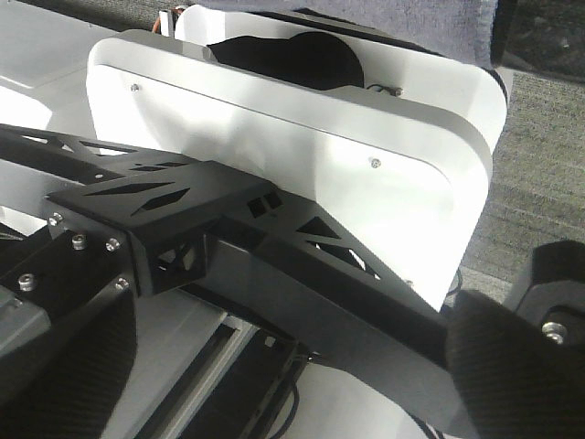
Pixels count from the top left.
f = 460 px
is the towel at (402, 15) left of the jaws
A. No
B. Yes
A

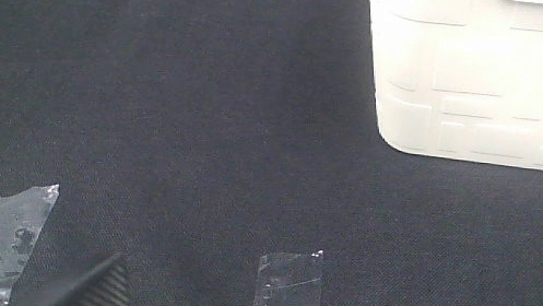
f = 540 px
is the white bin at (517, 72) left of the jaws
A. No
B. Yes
A

